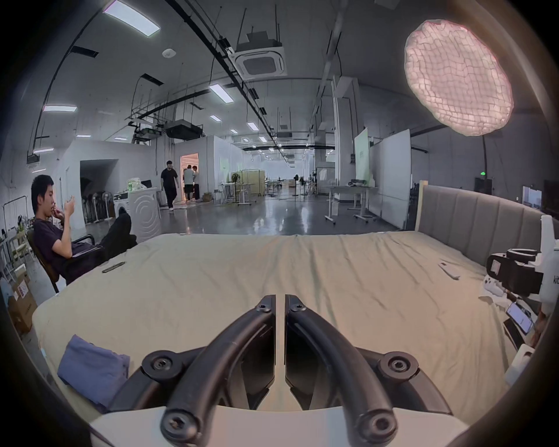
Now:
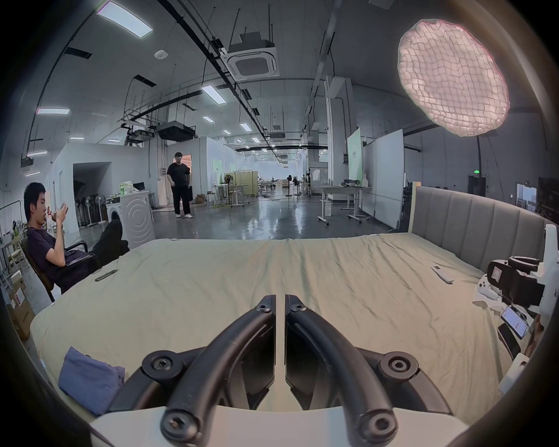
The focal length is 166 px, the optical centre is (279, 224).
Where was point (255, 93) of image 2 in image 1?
[262, 92]
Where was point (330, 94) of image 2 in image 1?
[337, 93]
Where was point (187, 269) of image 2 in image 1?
[196, 262]
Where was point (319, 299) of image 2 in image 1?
[329, 290]
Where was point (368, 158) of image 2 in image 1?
[375, 158]
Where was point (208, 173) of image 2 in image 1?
[215, 171]
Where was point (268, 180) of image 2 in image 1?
[275, 180]
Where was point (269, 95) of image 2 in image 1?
[276, 94]
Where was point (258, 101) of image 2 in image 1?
[265, 100]
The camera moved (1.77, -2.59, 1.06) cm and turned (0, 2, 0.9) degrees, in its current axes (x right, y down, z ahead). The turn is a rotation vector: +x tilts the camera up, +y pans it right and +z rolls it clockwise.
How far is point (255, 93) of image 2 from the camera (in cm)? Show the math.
Same point in image 1: (262, 92)
Lens distortion: too large to triangulate
Estimated depth ≈ 531.5 cm
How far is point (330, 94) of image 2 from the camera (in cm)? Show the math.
Same point in image 1: (337, 93)
Lens distortion: too large to triangulate
Estimated depth ≈ 365.0 cm
